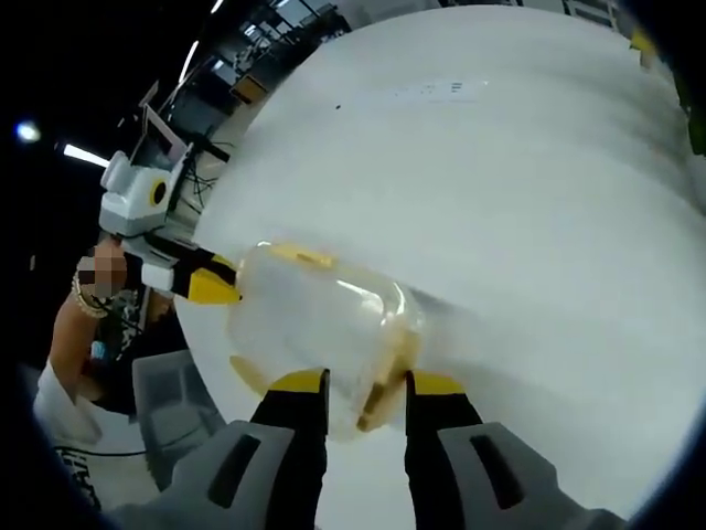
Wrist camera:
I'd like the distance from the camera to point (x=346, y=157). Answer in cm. ~28.1 cm
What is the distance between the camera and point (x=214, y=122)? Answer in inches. ~150.2 in
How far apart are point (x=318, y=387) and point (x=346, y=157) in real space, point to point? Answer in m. ~0.275 m
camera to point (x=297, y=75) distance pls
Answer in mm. ~607 mm
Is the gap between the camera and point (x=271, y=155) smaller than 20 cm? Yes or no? no
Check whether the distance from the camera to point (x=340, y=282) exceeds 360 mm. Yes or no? no
